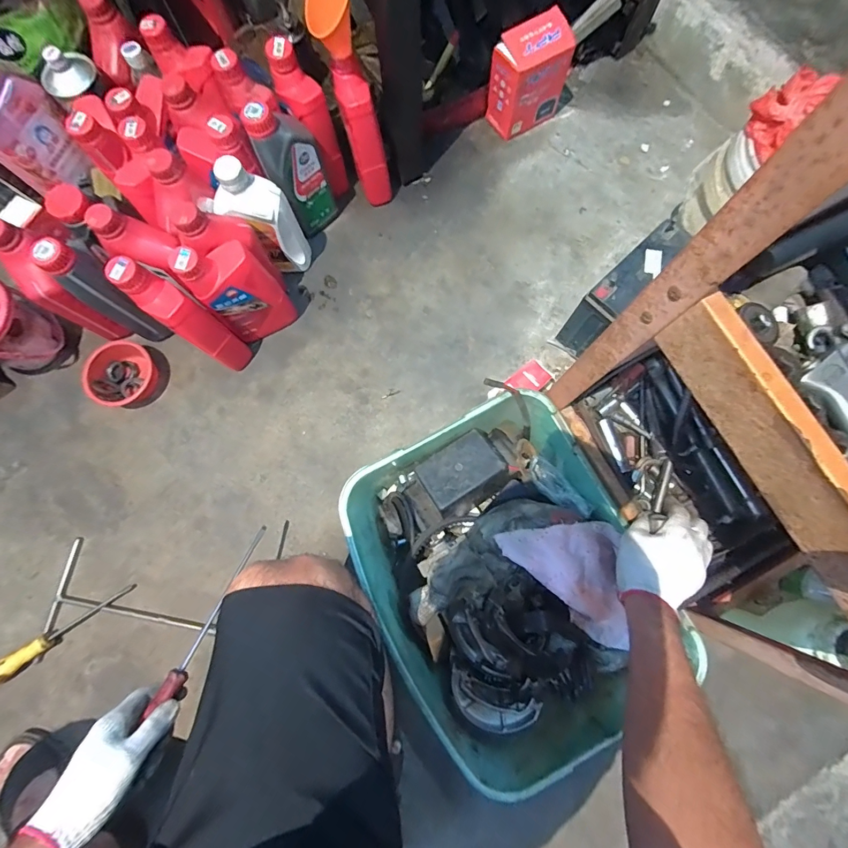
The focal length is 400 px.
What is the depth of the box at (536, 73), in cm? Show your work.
Opposite edges: (543, 12), (511, 138)
Physical size ≈ 25.0 cm
Size in the image = √((543 − 511)² + (138 − 12)²) = 130 px
Depth = focal length × physical size ÷ size in the image = 400 × 25.0 ÷ 130 = 76.9 cm
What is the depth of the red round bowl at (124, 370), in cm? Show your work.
Opposite edges: (81, 374), (158, 374)
Physical size ≈ 13.9 cm
Size in the image = 158 − 81 = 77 px
Depth = focal length × physical size ÷ size in the image = 400 × 13.9 ÷ 77 = 72.2 cm
